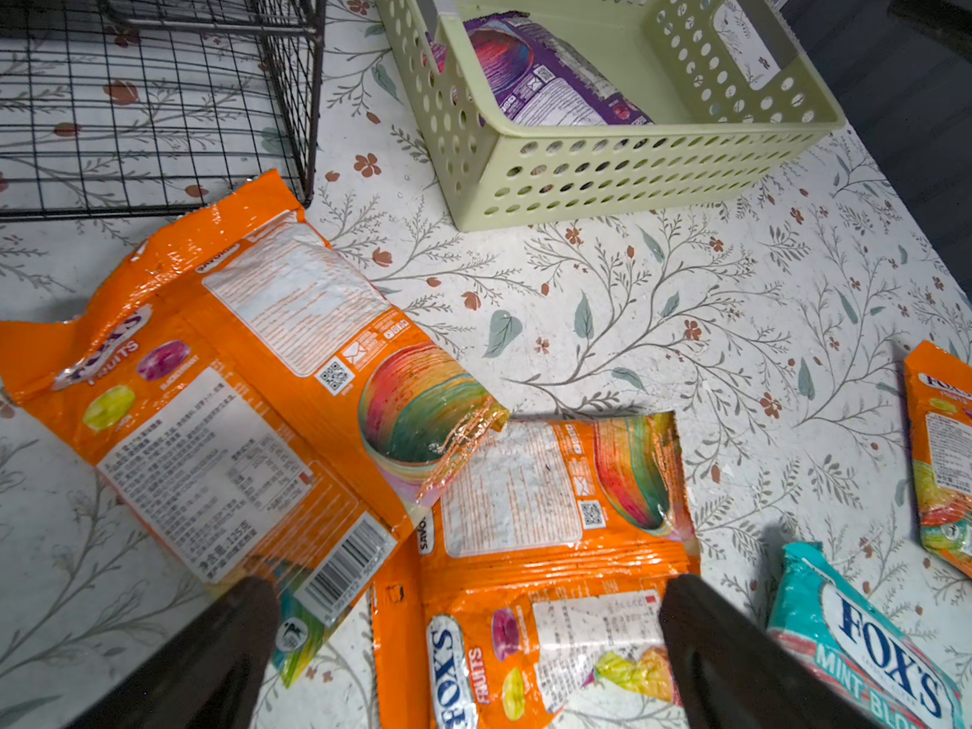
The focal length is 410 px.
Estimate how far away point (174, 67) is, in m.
0.23
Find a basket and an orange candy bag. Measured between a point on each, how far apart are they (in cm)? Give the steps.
Basket: at (518, 175), depth ≈ 21.3 cm
Orange candy bag: at (271, 414), depth ≈ 16.1 cm
Gap across the image ≈ 15.2 cm
Depth gap = 21.3 − 16.1 = 5.2 cm
Straight-line distance = √(gap across the image² + depth gap²) = √(15.2² + 5.2²) = 16.1 cm
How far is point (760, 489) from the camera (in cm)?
26.2
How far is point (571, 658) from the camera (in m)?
0.16
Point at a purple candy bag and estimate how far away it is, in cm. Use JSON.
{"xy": [550, 89], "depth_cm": 26.7}
